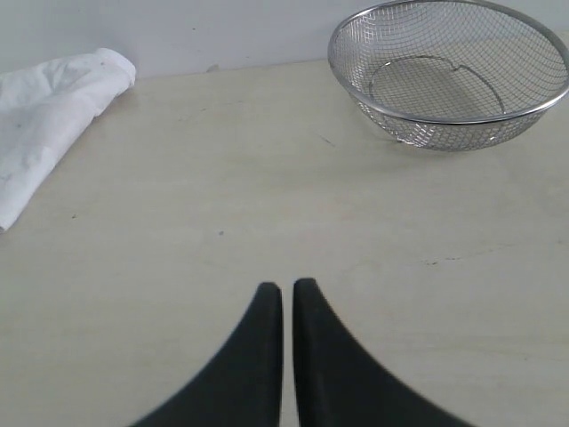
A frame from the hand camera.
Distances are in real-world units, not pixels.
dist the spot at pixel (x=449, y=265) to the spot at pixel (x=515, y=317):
5.5cm
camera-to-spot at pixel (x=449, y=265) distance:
32.7cm
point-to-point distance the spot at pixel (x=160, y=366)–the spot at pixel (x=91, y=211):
21.0cm
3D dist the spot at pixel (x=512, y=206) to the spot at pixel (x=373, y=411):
34.8cm
